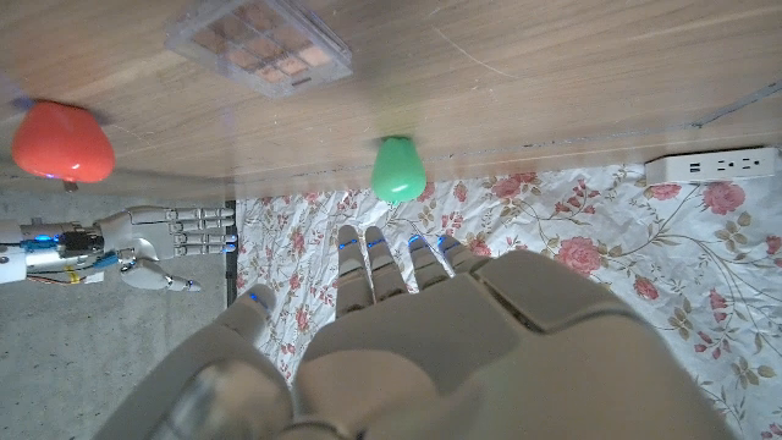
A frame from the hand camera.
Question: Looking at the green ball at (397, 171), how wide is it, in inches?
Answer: 2.4 in

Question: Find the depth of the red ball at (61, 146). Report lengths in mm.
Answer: 218 mm

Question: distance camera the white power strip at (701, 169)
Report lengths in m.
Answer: 0.483 m

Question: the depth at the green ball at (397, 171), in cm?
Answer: 32.9 cm

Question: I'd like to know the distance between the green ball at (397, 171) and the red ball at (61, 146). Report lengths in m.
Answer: 0.295 m

